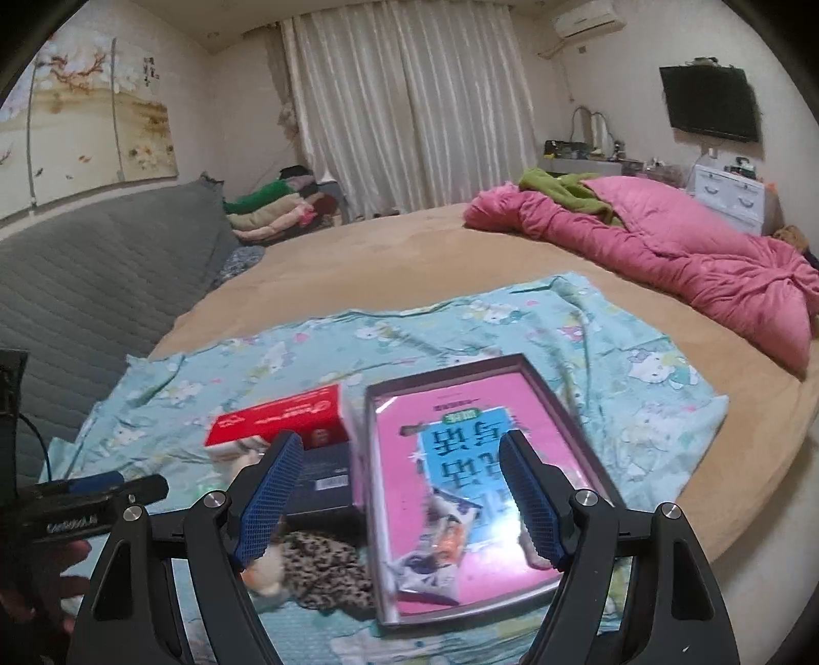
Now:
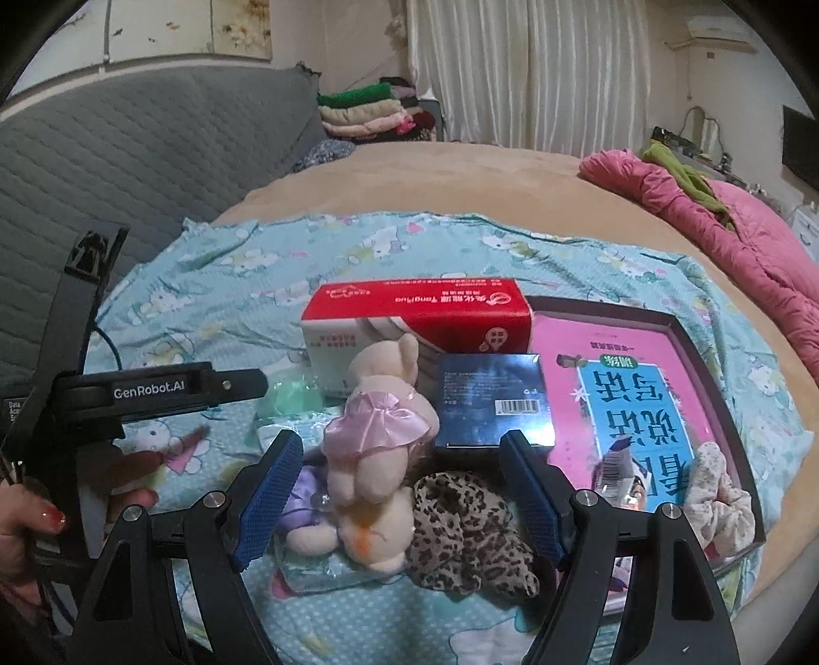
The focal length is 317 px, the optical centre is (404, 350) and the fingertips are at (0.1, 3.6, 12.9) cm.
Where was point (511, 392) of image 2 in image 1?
[329, 472]
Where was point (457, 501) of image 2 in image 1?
[305, 548]
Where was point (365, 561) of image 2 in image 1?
[255, 589]
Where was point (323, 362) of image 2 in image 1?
[227, 471]
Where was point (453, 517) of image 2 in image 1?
[308, 559]
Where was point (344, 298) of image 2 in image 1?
[228, 426]
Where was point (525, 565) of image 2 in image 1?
[357, 587]
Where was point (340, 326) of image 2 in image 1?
[227, 447]
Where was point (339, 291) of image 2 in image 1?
[226, 421]
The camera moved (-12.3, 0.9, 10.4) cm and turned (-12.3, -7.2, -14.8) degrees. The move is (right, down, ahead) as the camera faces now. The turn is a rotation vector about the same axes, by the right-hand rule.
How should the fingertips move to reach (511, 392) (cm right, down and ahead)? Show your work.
In image 1: (329, 472)
Lens distortion: too large to triangulate
Estimated depth ≈ 19.5 cm
Right of the camera ≈ 6.9 cm
Down from the camera ≈ 2.7 cm
Offset = (right, down, depth) - fingertips = (6.9, 2.7, 19.5) - (0.1, 3.6, 12.9) = (6.8, -0.9, 6.6) cm
Between the fingers? no
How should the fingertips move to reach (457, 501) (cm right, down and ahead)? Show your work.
In image 1: (305, 548)
Lens distortion: too large to triangulate
Estimated depth ≈ 17.3 cm
Right of the camera ≈ 3.2 cm
Down from the camera ≈ 9.1 cm
Offset = (right, down, depth) - fingertips = (3.2, 9.1, 17.3) - (0.1, 3.6, 12.9) = (3.1, 5.5, 4.4) cm
Between the fingers? no
